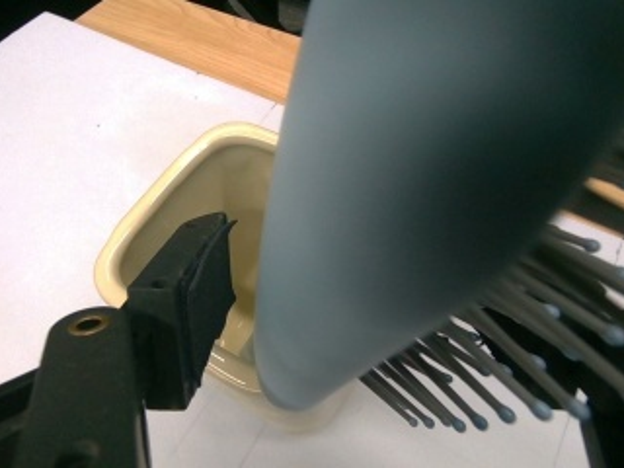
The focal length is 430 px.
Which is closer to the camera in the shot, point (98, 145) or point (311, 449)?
point (311, 449)

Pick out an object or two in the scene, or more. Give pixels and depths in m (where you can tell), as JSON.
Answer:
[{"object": "brush", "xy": [406, 176]}, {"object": "cup", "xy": [141, 234], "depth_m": 0.142}]

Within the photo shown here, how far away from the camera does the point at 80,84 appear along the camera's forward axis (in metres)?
0.347

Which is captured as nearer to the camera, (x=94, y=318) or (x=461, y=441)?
(x=94, y=318)

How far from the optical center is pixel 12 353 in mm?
230

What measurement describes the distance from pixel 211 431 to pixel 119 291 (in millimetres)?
110

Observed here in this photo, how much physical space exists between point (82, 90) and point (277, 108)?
0.542 feet

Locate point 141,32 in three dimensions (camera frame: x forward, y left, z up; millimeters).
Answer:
(411, 166, 197)

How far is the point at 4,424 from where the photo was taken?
0.063 meters

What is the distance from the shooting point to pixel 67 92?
0.342 metres

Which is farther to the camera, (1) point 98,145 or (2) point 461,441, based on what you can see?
(1) point 98,145

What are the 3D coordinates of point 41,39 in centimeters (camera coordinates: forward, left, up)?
(38.4, 24.6, 17.7)

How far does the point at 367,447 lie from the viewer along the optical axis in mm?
195

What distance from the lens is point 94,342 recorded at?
65mm

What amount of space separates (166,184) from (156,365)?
0.085 metres

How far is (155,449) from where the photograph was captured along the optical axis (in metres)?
0.200

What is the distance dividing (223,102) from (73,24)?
196 millimetres

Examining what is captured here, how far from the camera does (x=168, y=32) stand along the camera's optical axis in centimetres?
40.9
